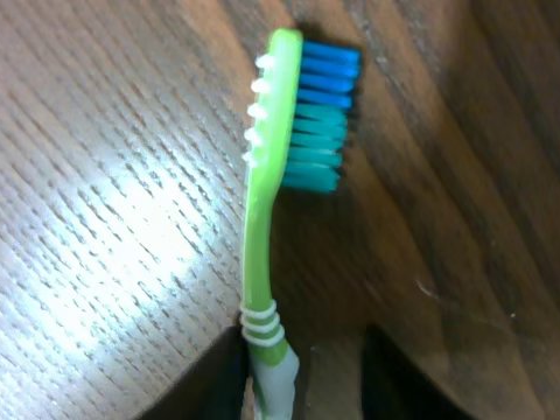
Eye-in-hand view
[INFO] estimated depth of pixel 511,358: 93mm.
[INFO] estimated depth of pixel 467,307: 90mm.
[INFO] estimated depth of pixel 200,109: 82mm.
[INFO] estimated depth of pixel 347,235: 87mm.
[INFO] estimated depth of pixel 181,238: 91mm.
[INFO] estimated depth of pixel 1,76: 84mm.
